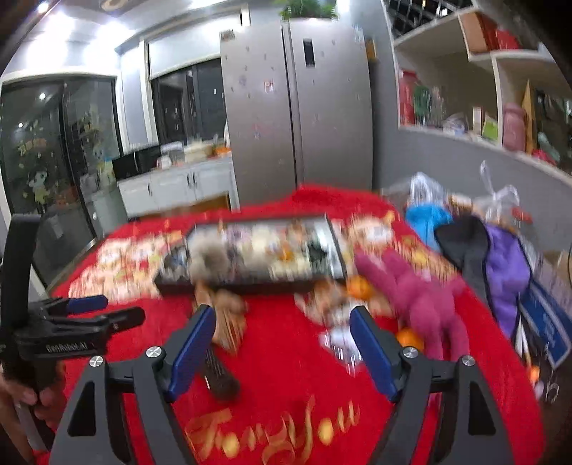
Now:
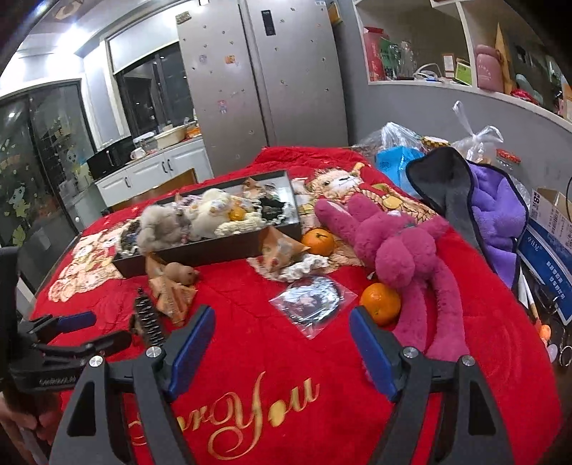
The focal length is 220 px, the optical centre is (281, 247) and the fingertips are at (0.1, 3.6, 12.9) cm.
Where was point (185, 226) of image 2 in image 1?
[235, 260]
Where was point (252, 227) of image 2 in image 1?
[300, 269]
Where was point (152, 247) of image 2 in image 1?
[202, 277]
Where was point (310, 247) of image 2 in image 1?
[352, 295]
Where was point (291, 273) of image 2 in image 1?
[334, 317]
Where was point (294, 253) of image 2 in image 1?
[338, 298]
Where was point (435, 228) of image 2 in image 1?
[455, 287]
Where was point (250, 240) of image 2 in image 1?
[298, 282]
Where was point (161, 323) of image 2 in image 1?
[215, 352]
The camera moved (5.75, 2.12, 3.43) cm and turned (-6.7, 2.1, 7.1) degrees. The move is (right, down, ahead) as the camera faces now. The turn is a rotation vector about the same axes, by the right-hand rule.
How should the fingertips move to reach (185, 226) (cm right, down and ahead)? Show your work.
Same point in image 1: (235, 260)
Lens distortion: too large to triangulate
Estimated depth ≈ 31.2 cm
Right of the camera ≈ -14.6 cm
Down from the camera ≈ -3.1 cm
Offset = (right, down, depth) - fingertips = (-14.6, -3.1, 31.2) - (0.1, 3.6, 12.9) = (-14.7, -6.7, 18.3) cm
Between the fingers? no
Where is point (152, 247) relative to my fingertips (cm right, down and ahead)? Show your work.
Same point in image 1: (202, 277)
Lens distortion: too large to triangulate
Estimated depth ≈ 26.3 cm
Right of the camera ≈ -17.6 cm
Down from the camera ≈ 0.0 cm
Offset = (right, down, depth) - fingertips = (-17.6, 0.0, 26.3) - (0.1, 3.6, 12.9) = (-17.7, -3.6, 13.4) cm
Between the fingers? no
